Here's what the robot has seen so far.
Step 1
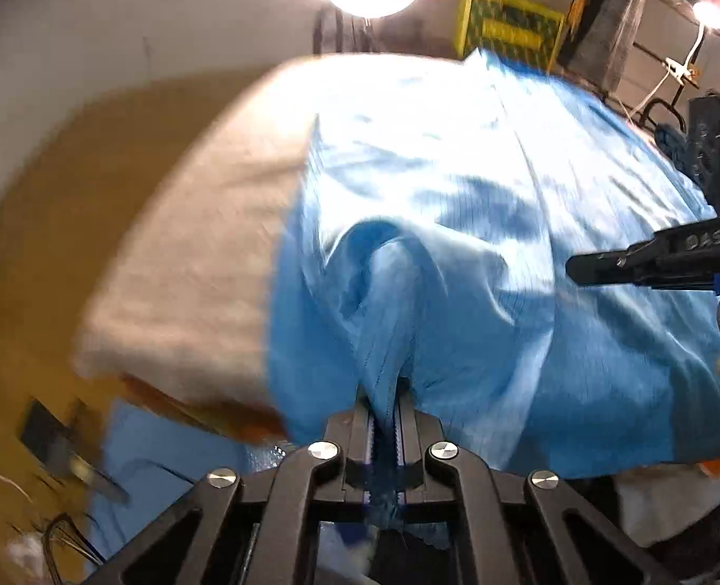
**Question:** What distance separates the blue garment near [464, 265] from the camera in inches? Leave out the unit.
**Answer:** 5.0

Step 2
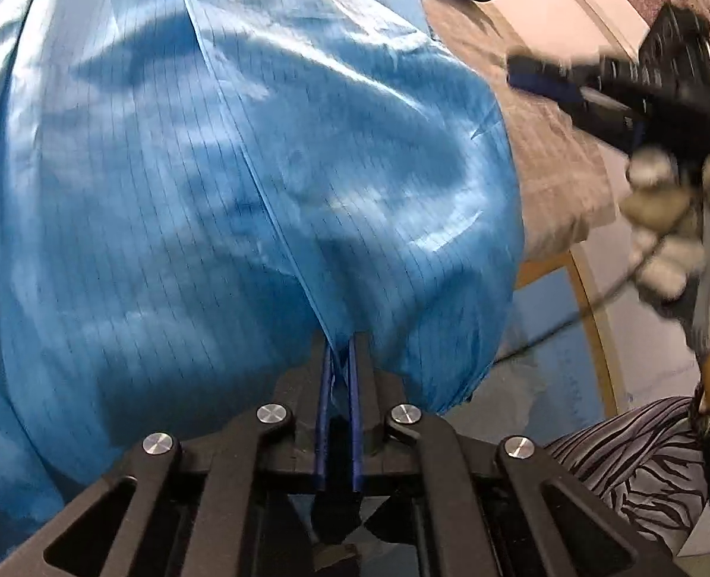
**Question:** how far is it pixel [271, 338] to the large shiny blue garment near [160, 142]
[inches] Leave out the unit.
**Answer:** 3.1

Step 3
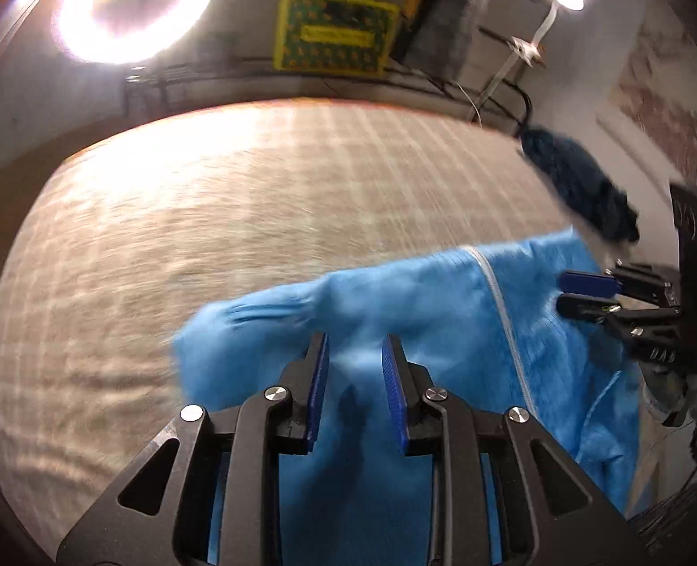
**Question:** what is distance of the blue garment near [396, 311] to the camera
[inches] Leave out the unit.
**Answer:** 5.5

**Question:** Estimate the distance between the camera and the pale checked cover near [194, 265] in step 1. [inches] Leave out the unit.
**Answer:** 9.0

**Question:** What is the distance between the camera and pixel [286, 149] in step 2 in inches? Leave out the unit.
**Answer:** 5.0

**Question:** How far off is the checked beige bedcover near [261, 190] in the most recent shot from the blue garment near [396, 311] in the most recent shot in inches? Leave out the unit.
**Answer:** 5.4

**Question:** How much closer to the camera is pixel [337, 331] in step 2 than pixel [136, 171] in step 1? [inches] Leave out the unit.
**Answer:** 27.1

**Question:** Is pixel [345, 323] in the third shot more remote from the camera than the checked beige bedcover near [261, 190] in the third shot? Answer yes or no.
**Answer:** No

